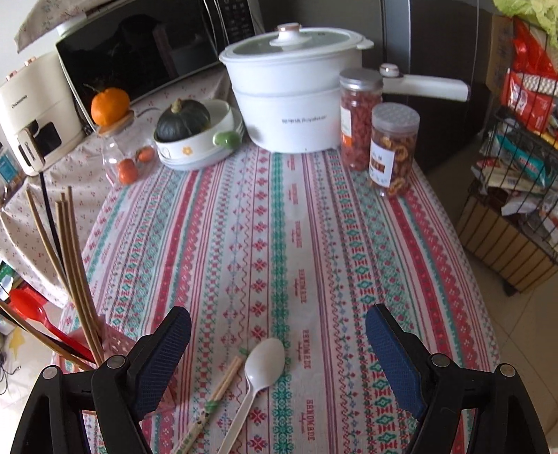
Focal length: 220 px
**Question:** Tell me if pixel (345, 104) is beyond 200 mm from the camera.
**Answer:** yes

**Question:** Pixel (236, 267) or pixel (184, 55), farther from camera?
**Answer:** pixel (184, 55)

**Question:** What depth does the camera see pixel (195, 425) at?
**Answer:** roughly 194 mm

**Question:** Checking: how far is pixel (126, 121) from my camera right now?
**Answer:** roughly 398 mm

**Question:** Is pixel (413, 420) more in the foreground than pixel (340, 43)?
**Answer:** yes

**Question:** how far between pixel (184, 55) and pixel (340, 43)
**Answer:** roughly 405 mm

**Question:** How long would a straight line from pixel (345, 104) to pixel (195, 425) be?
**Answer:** roughly 421 mm

